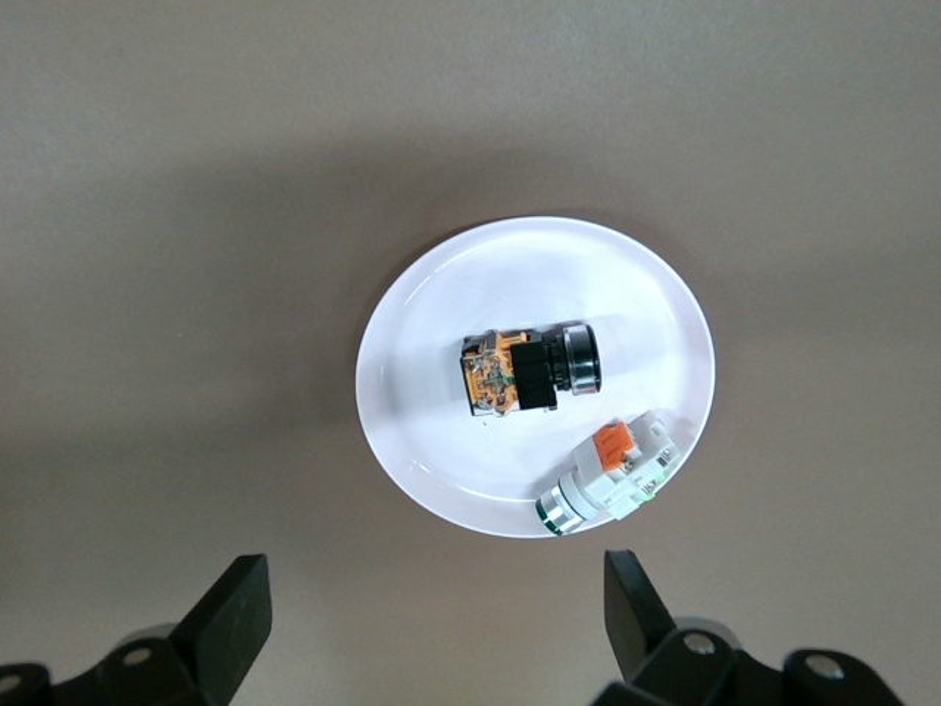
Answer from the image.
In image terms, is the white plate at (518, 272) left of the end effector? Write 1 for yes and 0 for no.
0

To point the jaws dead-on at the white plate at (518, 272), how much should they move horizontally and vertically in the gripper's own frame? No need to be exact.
1 inch right, 3 inches up

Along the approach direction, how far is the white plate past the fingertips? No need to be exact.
5 inches

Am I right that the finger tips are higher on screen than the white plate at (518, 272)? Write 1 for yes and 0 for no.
0

